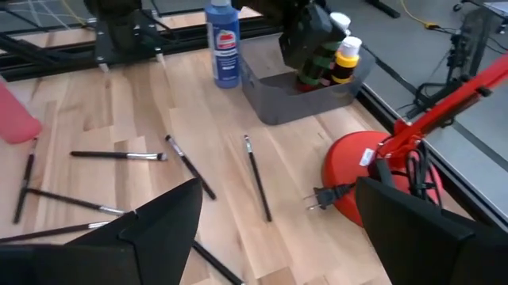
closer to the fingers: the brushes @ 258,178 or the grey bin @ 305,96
brushes
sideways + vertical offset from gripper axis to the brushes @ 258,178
left: 1.2 cm, down: 10.9 cm
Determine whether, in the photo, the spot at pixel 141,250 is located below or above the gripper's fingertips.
below
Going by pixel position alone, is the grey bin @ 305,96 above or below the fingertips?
above
